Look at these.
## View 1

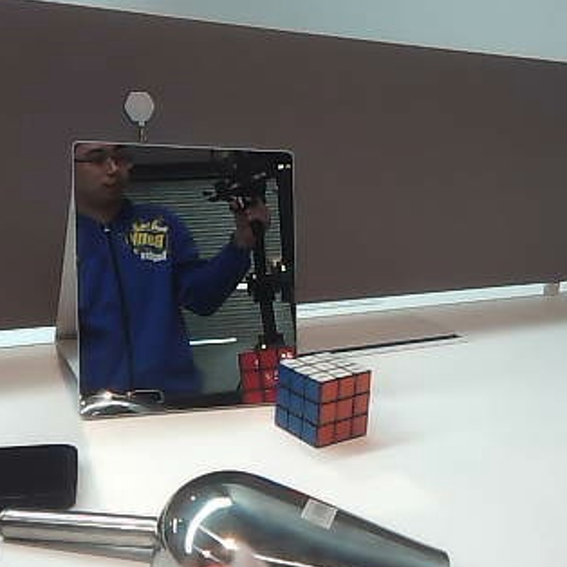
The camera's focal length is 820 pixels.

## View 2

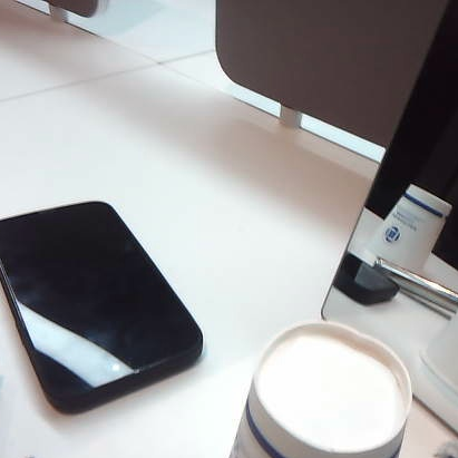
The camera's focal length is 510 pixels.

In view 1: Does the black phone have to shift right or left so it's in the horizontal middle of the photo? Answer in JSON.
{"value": "right"}
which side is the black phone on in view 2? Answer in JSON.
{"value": "left"}
